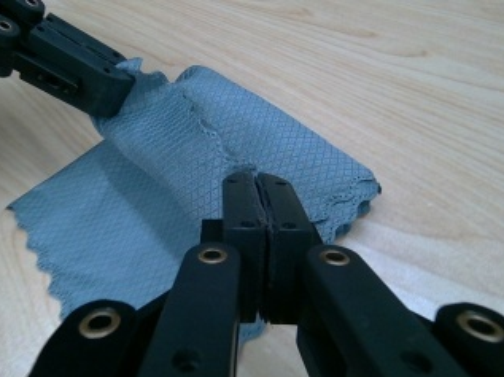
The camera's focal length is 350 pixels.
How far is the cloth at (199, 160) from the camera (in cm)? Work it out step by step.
Real size ≈ 14.0 cm
Edge pixels: (18, 222), (303, 126)
Size in the image = √((303 − 18)² + (222 − 126)²) = 301 px
Distance = focal length × real size / size in the image = 350 × 14.0 / 301 = 16.3 cm
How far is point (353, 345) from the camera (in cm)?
5.1
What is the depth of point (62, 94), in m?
0.142
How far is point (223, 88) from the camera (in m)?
0.160
